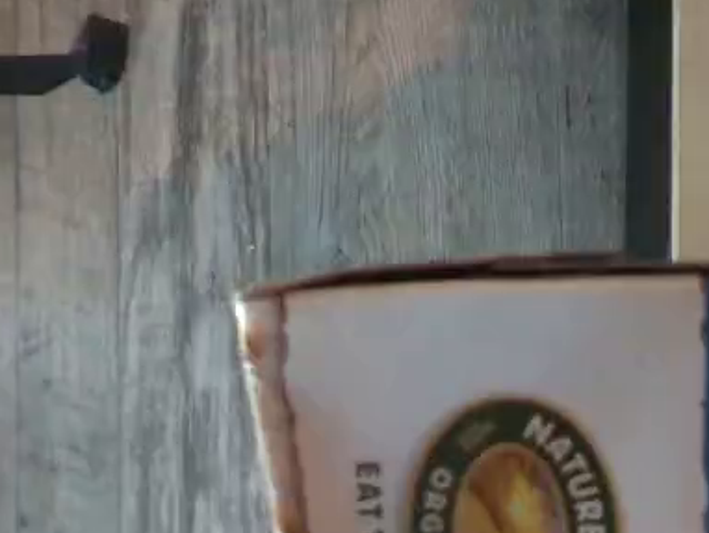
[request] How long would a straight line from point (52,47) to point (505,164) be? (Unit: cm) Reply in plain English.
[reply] Between point (52,47) and point (505,164), the distance is 21.6 cm.
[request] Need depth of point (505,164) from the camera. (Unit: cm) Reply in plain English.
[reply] Point (505,164) appears at a camera distance of 51.5 cm.
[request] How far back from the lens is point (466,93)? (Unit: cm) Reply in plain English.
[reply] The z-distance from the camera to point (466,93) is 51.5 cm.
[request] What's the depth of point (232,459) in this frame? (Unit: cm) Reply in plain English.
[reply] In camera coordinates, point (232,459) has a depth of 50.6 cm.
